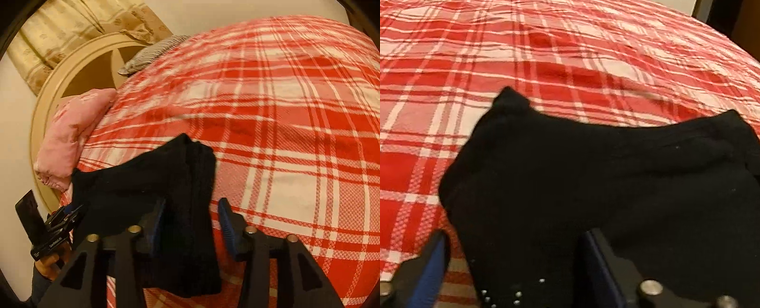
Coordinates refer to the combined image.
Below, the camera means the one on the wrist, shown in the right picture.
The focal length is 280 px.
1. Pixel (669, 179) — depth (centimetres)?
Approximately 16.0cm.
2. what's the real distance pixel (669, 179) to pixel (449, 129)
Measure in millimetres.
The distance is about 158mm.
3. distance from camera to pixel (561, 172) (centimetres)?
Pixel (561, 172) sits about 11.8cm away.
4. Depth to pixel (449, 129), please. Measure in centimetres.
Somewhere near 19.3cm.
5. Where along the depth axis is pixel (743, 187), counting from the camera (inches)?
Looks like 7.1in.
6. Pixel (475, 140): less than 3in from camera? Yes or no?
no
